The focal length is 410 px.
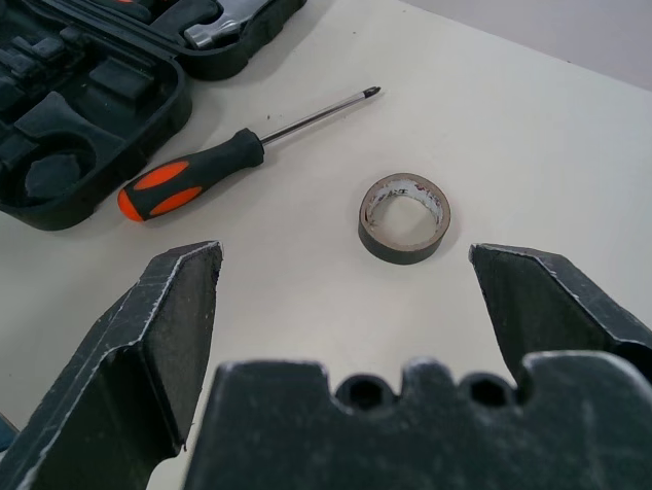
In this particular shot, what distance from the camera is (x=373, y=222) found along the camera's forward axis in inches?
9.51

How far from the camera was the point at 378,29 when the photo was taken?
1.061 feet

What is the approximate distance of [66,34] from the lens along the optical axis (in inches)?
11.45

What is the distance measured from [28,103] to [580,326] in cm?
34.3

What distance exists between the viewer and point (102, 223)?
0.25 meters

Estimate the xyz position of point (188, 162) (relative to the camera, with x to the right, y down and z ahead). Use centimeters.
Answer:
(-8.1, -4.9, 24.2)

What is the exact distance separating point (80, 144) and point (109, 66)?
0.233 feet

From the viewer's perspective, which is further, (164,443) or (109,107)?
(109,107)

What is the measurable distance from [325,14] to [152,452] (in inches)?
13.64

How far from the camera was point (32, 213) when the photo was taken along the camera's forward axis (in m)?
0.23

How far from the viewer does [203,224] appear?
0.25 metres

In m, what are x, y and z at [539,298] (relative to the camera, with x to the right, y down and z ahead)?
(0.040, 0.010, 0.076)

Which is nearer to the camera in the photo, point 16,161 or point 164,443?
point 164,443

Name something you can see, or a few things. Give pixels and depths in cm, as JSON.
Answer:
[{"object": "tape roll", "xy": [405, 216], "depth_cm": 24.7}]

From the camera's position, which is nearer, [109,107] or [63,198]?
[63,198]

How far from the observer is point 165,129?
0.869 ft

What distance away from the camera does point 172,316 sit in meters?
0.07

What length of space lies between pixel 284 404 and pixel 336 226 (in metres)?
0.20
